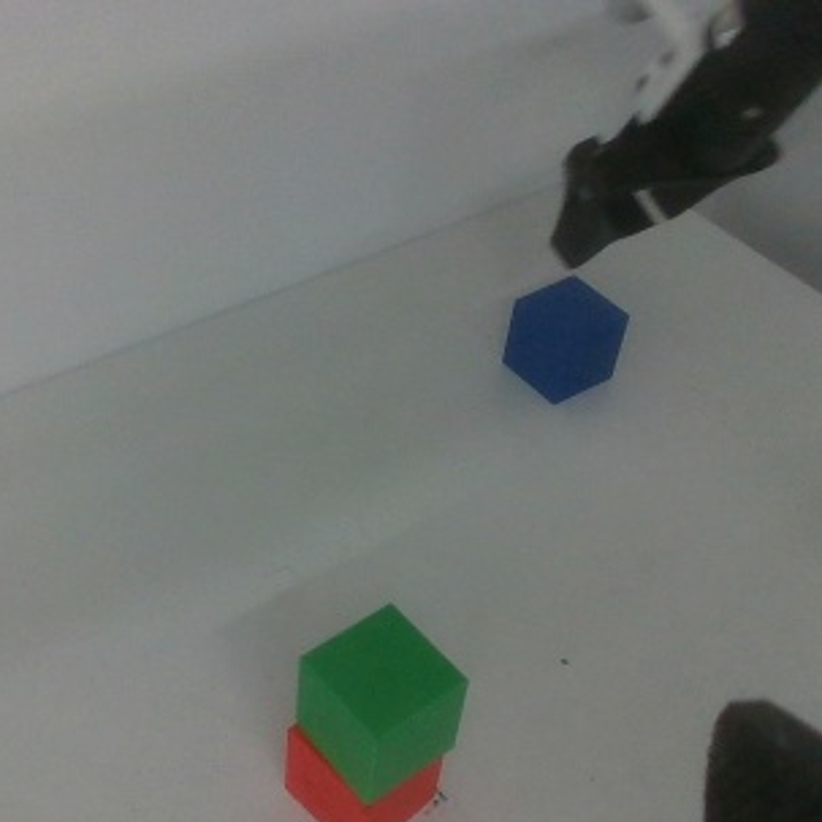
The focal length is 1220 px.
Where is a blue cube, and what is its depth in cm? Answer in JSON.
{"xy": [568, 321], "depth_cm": 73.8}
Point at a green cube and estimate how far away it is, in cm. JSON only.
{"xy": [381, 682], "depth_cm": 49.2}
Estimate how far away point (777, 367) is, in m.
0.761
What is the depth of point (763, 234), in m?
1.105
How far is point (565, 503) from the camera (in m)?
0.690
